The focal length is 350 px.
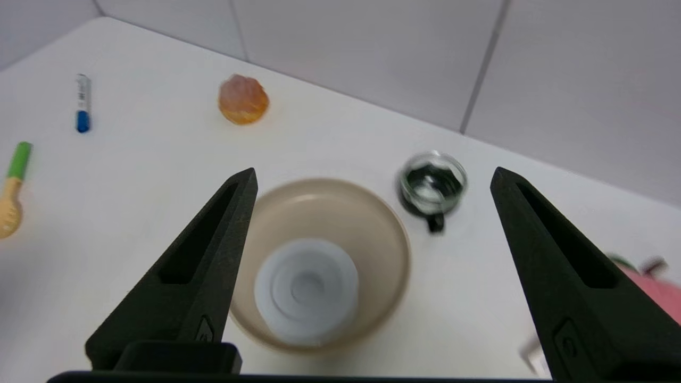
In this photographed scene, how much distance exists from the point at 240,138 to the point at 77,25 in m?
0.522

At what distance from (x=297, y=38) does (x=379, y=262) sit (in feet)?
1.273

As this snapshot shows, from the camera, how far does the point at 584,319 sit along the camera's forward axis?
0.253 ft

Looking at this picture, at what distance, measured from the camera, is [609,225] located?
0.462 meters

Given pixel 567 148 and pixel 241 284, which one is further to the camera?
pixel 567 148

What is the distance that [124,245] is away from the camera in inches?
16.43

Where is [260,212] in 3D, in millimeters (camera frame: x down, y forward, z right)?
(21, 443, -106)

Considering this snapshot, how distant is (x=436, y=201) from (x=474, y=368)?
184 mm

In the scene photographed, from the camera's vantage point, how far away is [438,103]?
1.728 feet

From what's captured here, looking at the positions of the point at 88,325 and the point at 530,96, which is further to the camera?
the point at 530,96

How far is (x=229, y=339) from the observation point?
0.369m

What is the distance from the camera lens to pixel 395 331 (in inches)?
14.69

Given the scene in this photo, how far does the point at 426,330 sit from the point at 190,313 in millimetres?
347

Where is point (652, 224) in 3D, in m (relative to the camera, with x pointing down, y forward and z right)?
(0.038, 0.465, 0.419)

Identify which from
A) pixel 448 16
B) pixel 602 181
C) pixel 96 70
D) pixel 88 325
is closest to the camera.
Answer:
pixel 88 325

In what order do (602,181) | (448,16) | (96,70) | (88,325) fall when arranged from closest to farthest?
1. (88,325)
2. (448,16)
3. (602,181)
4. (96,70)

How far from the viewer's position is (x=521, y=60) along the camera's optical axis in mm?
419

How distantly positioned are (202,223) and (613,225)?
0.543 m

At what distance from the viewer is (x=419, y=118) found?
0.570 m

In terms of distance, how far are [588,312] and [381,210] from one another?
366 millimetres

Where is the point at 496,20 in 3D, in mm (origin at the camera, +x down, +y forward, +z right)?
(-203, 397, 177)

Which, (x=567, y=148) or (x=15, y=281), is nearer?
(x=15, y=281)

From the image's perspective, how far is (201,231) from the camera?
0.314ft
